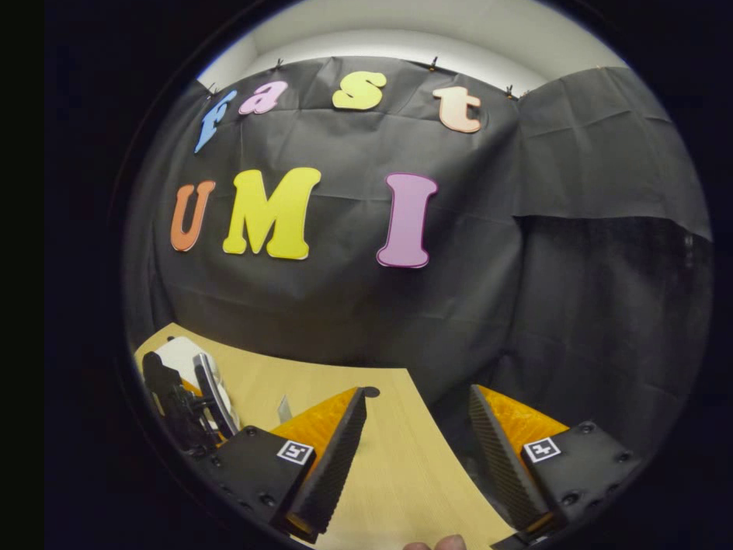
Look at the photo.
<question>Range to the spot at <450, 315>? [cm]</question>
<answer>79.1 centimetres.</answer>
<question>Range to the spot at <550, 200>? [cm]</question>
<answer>65.6 centimetres.</answer>
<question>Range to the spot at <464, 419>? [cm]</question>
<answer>84.6 centimetres.</answer>
